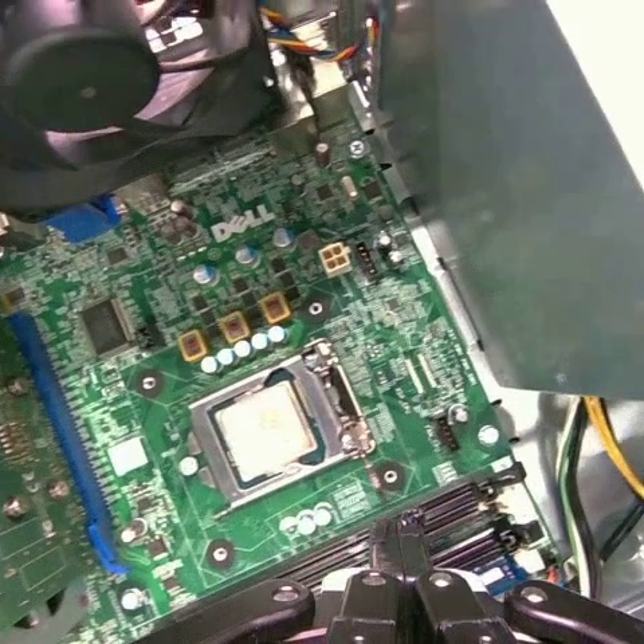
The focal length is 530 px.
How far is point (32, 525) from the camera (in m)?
0.173
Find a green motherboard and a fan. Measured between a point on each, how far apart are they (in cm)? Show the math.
Green motherboard: at (271, 389), depth ≈ 21.3 cm
Fan: at (59, 108), depth ≈ 13.0 cm
Offset across the image ≈ 8.8 cm
Depth offset = 21.3 − 13.0 = 8.3 cm
Straight-line distance = √(offset across the image² + depth offset²) = √(8.8² + 8.3²) = 12.1 cm
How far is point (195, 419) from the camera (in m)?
0.215
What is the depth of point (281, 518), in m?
0.215
